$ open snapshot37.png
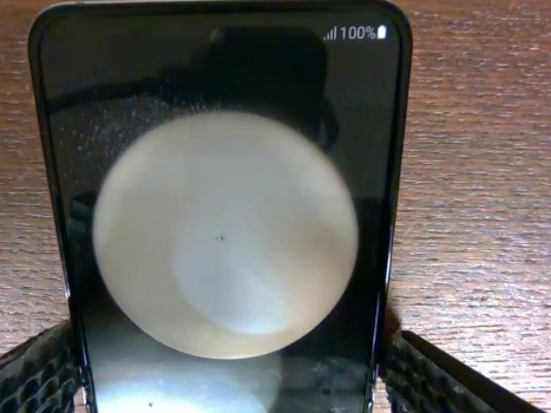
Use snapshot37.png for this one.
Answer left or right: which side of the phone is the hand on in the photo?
right

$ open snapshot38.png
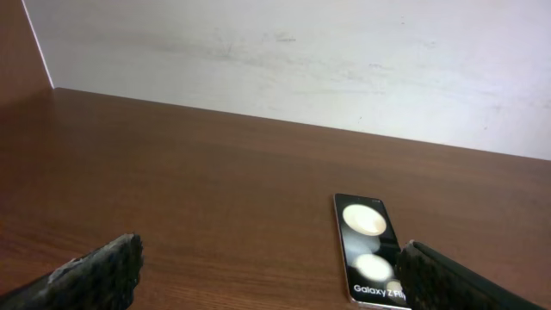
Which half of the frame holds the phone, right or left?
right

